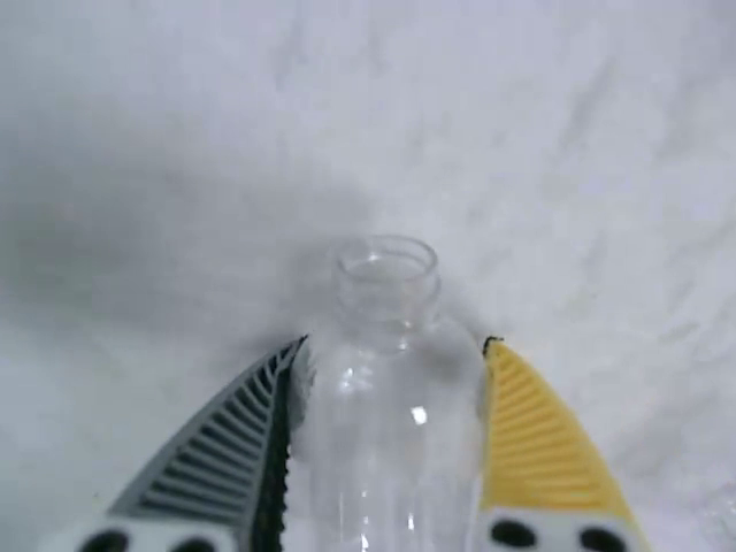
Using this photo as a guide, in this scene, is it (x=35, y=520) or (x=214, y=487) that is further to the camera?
(x=35, y=520)

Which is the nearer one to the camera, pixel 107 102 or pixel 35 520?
pixel 107 102

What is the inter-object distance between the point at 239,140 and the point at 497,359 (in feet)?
0.260

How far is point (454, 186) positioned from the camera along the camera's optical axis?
0.340 ft

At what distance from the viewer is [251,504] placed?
95 mm

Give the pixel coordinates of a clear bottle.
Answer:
(385,392)

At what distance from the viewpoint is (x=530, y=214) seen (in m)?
0.107

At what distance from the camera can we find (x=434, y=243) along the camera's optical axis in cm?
11.1

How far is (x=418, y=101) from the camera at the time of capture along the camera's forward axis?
0.095m

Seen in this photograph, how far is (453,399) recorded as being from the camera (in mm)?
127

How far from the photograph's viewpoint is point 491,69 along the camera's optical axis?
9.2 cm

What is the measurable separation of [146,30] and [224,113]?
1.8cm

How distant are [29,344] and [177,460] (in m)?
0.051

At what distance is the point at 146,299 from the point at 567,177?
0.093 metres

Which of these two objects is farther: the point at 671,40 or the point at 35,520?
the point at 35,520

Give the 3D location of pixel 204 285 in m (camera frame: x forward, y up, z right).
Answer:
(0.115, -0.002, -0.037)

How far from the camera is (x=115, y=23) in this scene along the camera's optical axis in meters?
0.088

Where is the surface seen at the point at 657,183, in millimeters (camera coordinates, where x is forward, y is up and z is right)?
(103, 19, 57)
